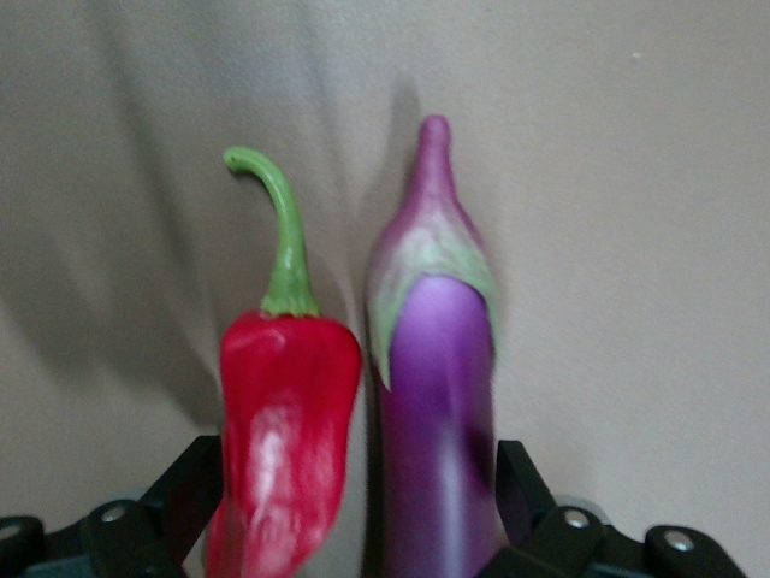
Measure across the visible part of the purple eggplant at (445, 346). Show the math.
Physical size ≈ 3.8 cm
Endpoints: (372, 349), (494, 345)
Size in the image = √((494 - 372)² + (349 - 345)²) = 122 px
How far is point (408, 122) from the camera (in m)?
0.140
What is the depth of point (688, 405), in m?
0.183
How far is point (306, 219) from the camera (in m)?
0.144
